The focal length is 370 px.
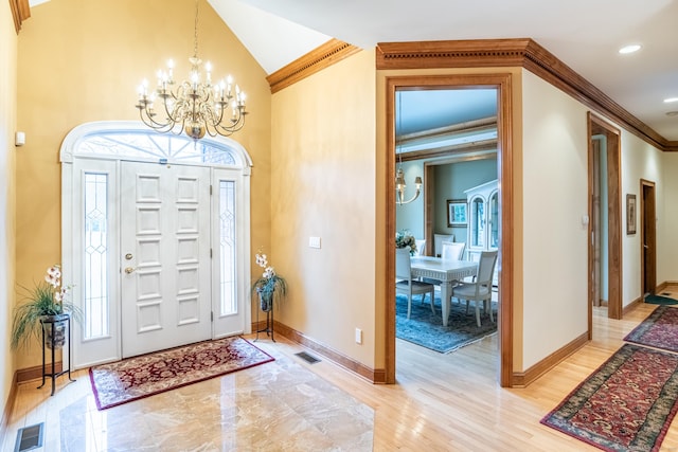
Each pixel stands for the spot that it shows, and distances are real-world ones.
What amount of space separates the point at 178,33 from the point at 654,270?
8.56m

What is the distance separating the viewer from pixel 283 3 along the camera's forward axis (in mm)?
2455

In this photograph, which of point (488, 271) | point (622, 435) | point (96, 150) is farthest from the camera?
point (488, 271)

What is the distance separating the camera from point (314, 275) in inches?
157

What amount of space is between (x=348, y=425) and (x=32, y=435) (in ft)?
6.91

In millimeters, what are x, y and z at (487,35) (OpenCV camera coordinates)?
(1184, -1516, 2926)

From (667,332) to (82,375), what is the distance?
21.6 ft

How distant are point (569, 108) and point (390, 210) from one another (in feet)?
7.58

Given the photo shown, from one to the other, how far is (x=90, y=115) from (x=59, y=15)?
2.97 ft

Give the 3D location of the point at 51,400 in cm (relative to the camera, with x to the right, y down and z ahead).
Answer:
(-227, 138, 290)

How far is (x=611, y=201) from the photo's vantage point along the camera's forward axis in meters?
5.20

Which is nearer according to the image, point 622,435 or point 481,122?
point 622,435

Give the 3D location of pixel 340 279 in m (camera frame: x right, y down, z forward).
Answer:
(0.02, 0.53, 3.62)

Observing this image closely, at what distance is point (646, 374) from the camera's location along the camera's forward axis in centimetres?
339

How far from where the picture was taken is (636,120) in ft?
18.2

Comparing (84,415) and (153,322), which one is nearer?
(84,415)

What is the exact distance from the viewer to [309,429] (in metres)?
2.53

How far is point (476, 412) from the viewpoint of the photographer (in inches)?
107

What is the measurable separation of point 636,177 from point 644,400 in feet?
14.2

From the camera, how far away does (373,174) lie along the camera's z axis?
3.22 metres

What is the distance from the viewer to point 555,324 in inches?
141

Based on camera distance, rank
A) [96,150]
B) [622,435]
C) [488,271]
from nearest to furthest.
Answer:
[622,435] → [96,150] → [488,271]

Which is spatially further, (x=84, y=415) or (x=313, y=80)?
(x=313, y=80)
